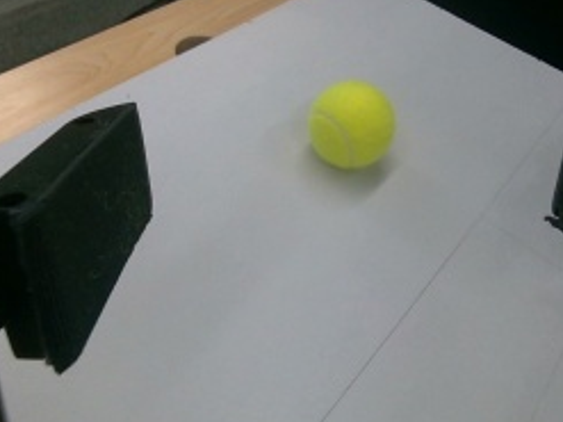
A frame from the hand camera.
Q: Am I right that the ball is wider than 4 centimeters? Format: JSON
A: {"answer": true}
